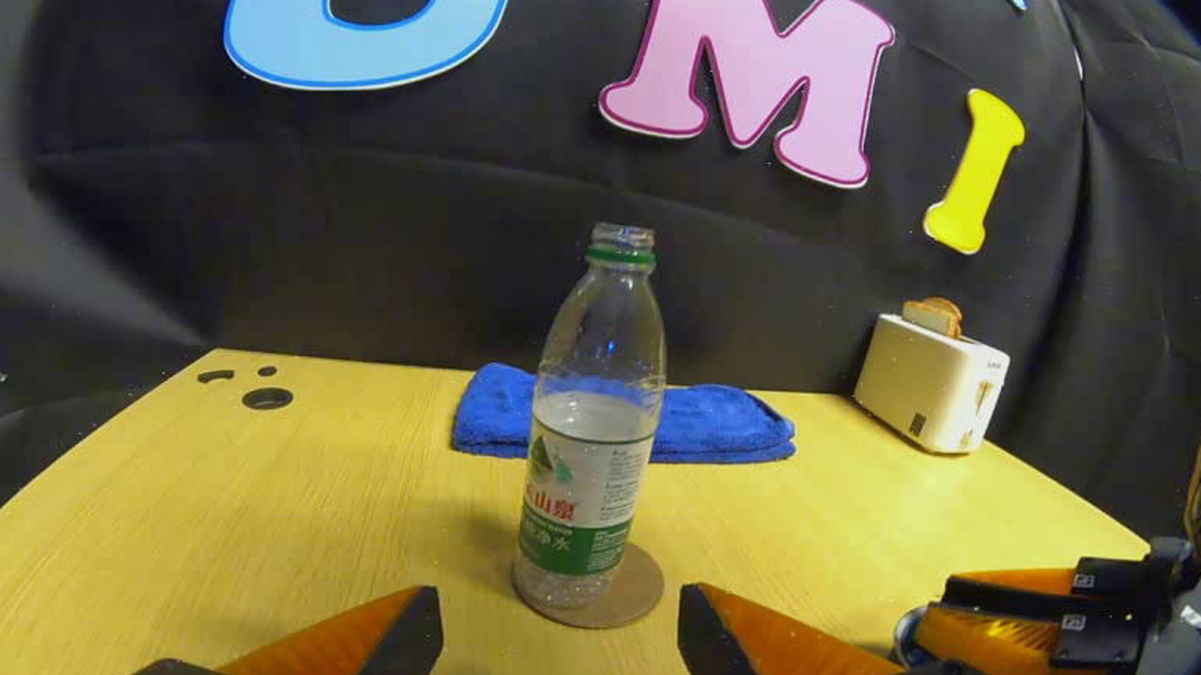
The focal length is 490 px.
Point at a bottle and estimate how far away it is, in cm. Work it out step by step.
Position in the image: (602, 375)
Opposite edges: (533, 407), (656, 428)
Size in pixels = sqrt((656 - 533)^2 + (428 - 407)^2) = 125 px
True size: about 5.7 cm
Distance from the camera = focal length * true size / size in pixels = 490 * 5.7 / 125 = 22.3 cm
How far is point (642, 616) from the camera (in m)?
0.25
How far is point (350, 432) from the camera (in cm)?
41.3
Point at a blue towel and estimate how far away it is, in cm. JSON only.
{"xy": [719, 425], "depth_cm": 48.0}
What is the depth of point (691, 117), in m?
0.42
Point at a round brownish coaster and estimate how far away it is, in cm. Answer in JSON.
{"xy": [630, 597], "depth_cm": 26.4}
